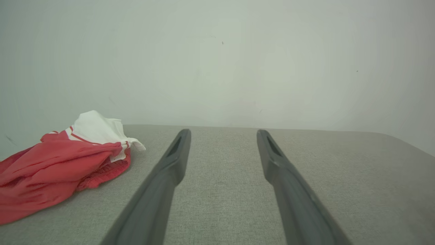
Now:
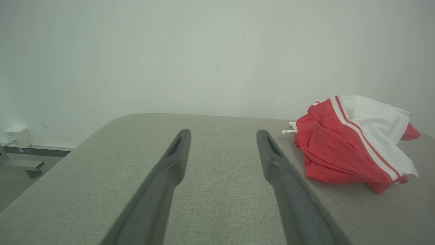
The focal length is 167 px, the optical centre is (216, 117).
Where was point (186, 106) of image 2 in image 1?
[165, 116]
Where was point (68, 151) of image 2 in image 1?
hidden
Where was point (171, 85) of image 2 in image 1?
[148, 94]
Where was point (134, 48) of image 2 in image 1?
[108, 56]
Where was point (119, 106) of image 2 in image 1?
hidden
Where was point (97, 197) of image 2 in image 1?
[51, 225]
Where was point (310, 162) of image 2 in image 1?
hidden
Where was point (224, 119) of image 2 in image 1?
[202, 130]
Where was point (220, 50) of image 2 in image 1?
[198, 58]
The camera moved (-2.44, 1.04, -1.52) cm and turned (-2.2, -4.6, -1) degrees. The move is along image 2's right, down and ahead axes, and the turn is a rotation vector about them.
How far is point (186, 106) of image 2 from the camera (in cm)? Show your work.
Same point in image 1: (165, 116)
Lens distortion: small
Without the rotation = (165, 116) rotated by (2.2, 4.6, 1) degrees = (179, 109)
Shift in x = 179 - 186 = -7 px, too small to triangulate
Estimated depth: about 68.3 cm
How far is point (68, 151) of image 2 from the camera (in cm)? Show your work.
Same point in image 1: hidden, so can't triangulate
Estimated depth: about 77.3 cm
